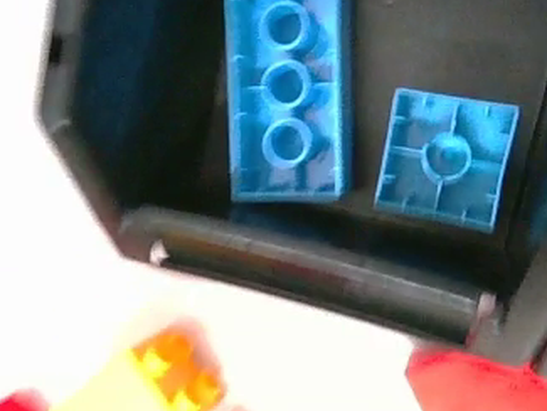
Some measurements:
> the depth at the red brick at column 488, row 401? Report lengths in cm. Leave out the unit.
18.5
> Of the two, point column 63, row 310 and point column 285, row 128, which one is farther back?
point column 63, row 310
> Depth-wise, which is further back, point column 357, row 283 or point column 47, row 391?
point column 47, row 391
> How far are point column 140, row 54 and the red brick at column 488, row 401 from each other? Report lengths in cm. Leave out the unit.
13.5
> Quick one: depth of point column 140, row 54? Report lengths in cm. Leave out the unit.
17.1
